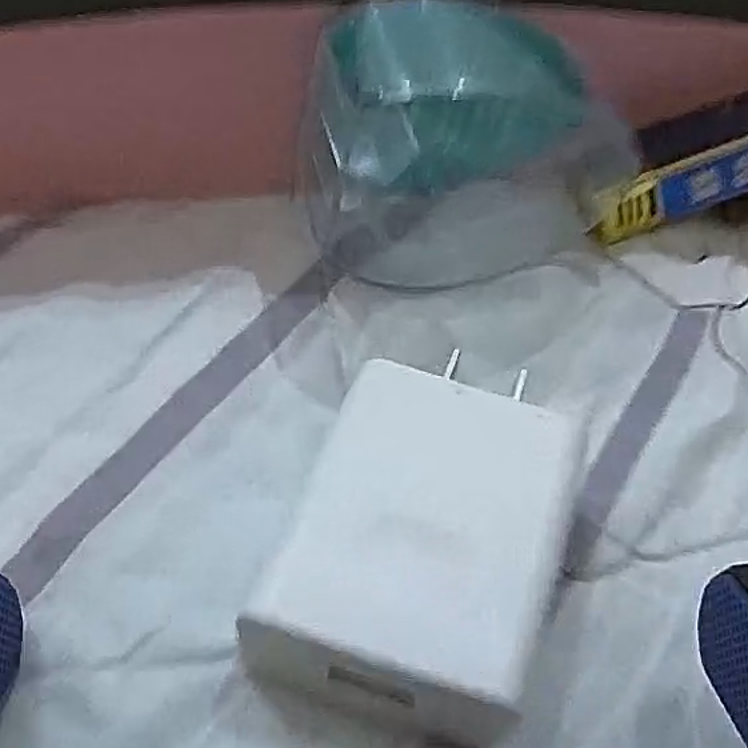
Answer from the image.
<question>The white plug charger at 406,598 — how wide is it in reality? Answer in millimetres. Just the number.</question>
<answer>36</answer>
<question>From the camera, how far is the white plug charger at 406,598? Answer in millimetres. Just the number.</question>
<answer>102</answer>
